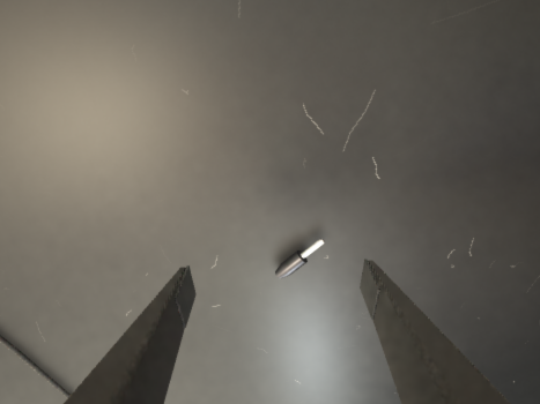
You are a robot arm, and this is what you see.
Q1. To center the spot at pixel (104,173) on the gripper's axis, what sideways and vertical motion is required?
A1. left: 9.3 centimeters, up: 2.5 centimeters

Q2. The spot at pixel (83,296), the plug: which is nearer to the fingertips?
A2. the plug

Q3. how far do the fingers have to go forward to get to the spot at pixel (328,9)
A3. 5.9 centimeters

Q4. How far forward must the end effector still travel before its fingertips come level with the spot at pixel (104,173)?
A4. 6.0 centimeters

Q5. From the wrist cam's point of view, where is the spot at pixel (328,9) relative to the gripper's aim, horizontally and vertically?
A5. right: 2.5 centimeters, up: 9.7 centimeters

